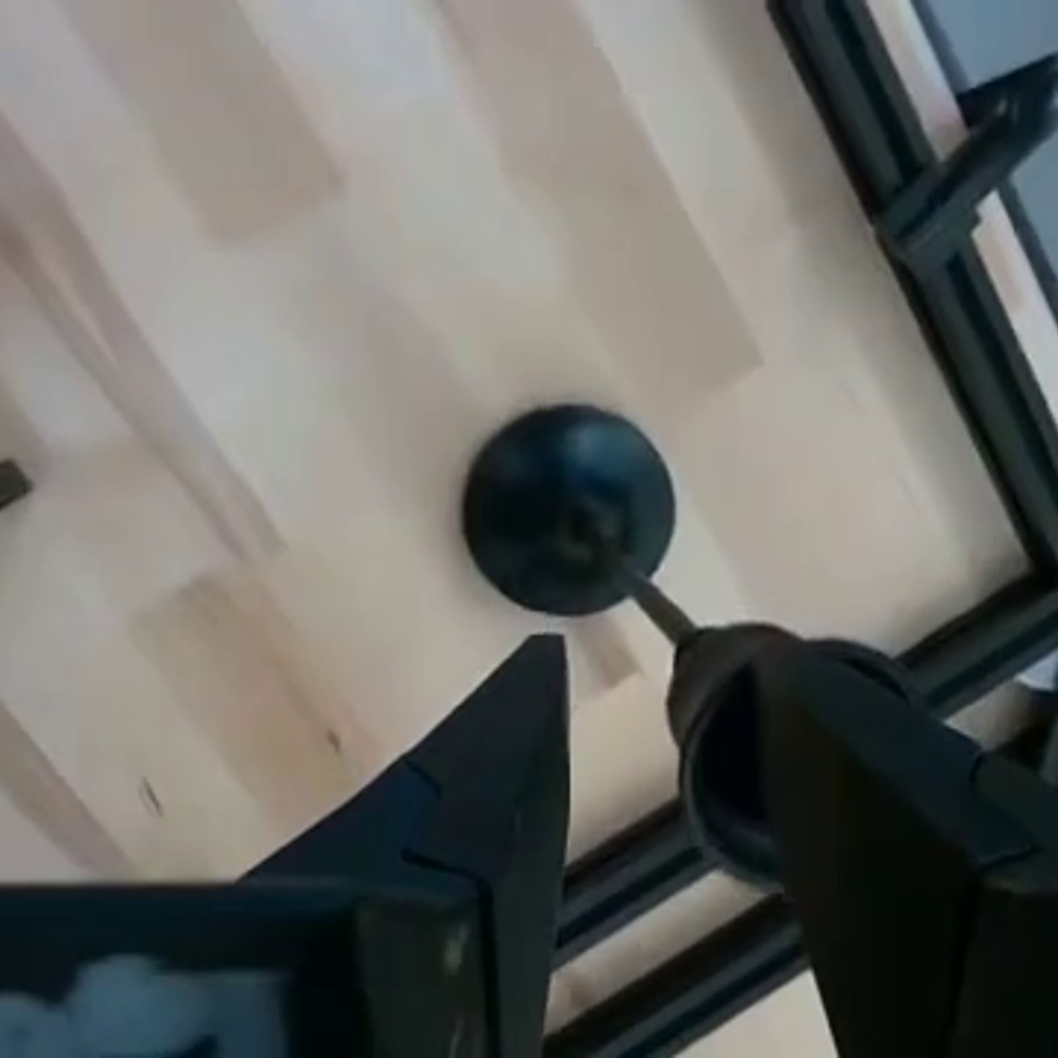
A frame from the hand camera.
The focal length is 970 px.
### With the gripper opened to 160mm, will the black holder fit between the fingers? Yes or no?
yes

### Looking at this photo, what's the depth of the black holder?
approximately 306mm

